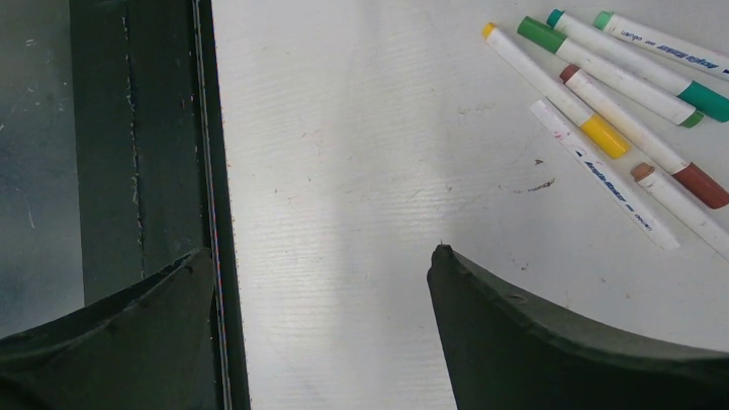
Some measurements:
the on-screen vertical direction for getting the yellow marker @ (548, 85) to the brown cap @ (694, 179) is down
Direction to move the gripper sideways, toward the yellow marker @ (548, 85): right.
The brown cap @ (694, 179) reaches the yellow cap @ (596, 127) after moving, by the camera's directions, 5.0 centimeters to the left, 3.4 centimeters up and 1.6 centimeters forward.
